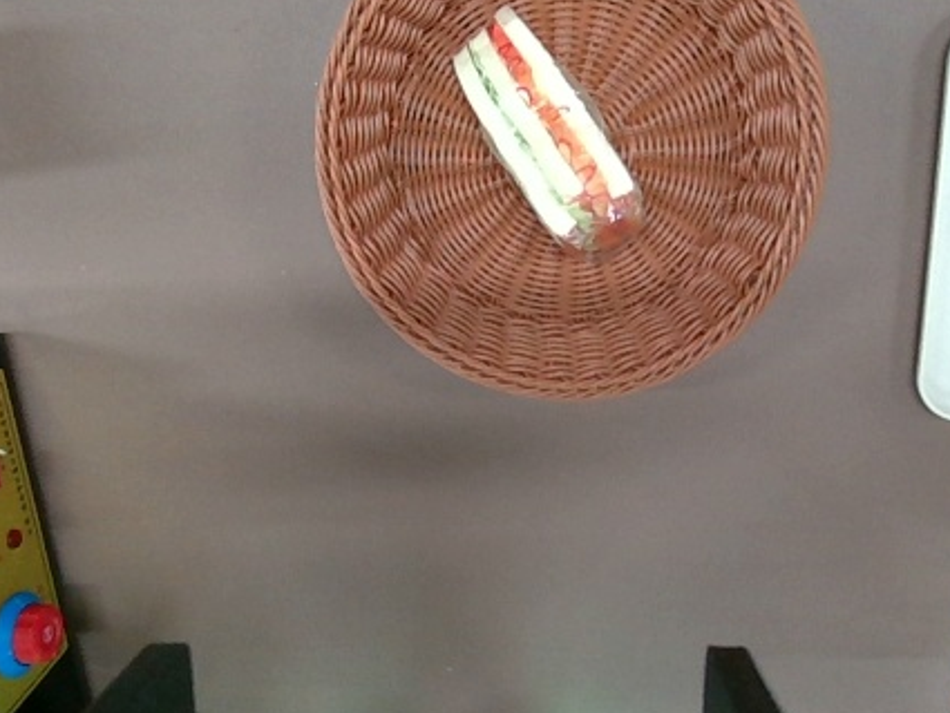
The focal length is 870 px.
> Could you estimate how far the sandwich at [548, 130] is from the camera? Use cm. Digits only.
44.9
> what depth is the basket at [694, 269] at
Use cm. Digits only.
55.4
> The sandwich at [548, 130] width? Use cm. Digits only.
5.2
